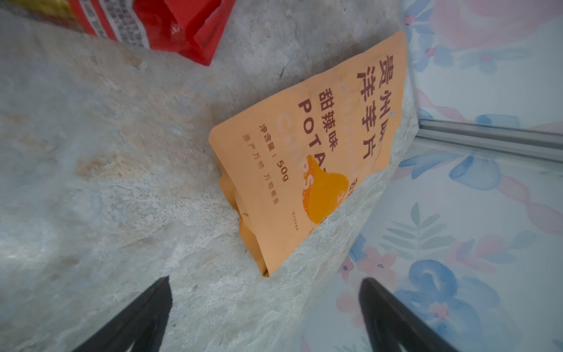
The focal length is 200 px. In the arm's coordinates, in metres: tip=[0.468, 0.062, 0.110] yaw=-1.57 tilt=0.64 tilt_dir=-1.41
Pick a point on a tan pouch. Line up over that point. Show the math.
Tan pouch: at (307, 170)
Where the gripper would land: (205, 206)
Gap right in the image: about 0.077 m
Gap up in the image: about 0.025 m
Image right, in the arm's axes = (cos(yaw), sin(yaw)) = (cos(-1.57), sin(-1.57)) = (0.001, -1.000)
Image up, in the arm's axes = (-sin(yaw), cos(yaw)) = (1.000, 0.001)
Move = gap right * image right + gap up * image up = 0.077 * (0.001, -1.000) + 0.025 * (1.000, 0.001) = (0.025, -0.077) m
New position = tip + move = (0.468, 0.062) + (0.025, -0.077) = (0.493, -0.015) m
Distance to move = sqrt(0.025^2 + (-0.077)^2) = 0.081 m
Lined up before the move (within 0.02 m)? 0.081 >= 0.02, so no
